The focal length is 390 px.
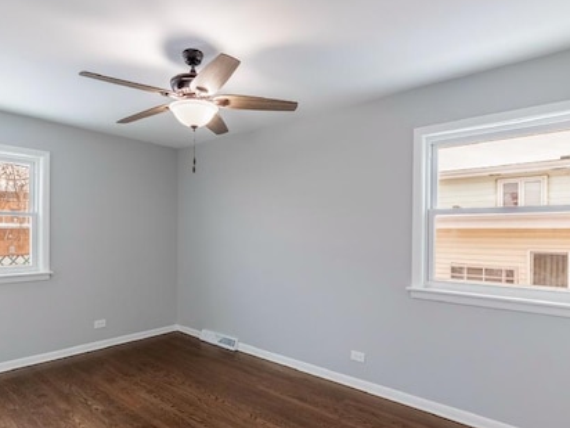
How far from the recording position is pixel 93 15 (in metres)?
2.10

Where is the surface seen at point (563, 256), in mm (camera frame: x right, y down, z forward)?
(1844, 293, 2697)

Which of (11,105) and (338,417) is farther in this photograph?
(11,105)

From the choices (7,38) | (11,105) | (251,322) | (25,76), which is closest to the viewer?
(7,38)

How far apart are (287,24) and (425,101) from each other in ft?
4.86

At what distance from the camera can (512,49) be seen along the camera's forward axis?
8.54 ft

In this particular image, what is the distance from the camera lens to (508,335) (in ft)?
9.02

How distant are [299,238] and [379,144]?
47.7 inches

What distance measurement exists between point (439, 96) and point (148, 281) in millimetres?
3884

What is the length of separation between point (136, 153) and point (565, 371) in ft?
15.3

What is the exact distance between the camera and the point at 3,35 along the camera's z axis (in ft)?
7.43

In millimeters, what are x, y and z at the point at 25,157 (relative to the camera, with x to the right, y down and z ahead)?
(-2674, -579, 3862)

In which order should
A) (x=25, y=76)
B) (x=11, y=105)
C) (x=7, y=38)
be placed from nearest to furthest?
(x=7, y=38)
(x=25, y=76)
(x=11, y=105)

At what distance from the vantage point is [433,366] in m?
3.07

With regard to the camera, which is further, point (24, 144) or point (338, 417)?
point (24, 144)

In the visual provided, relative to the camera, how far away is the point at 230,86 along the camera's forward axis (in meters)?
3.15

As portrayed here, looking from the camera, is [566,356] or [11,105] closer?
[566,356]

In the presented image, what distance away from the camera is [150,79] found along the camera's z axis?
2.94 m

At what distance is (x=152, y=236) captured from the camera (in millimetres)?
4984

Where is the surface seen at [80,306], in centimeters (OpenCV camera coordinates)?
(-232, 105, 421)

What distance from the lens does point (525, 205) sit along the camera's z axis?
9.30ft

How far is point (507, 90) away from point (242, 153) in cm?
267

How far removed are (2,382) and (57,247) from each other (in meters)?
1.40
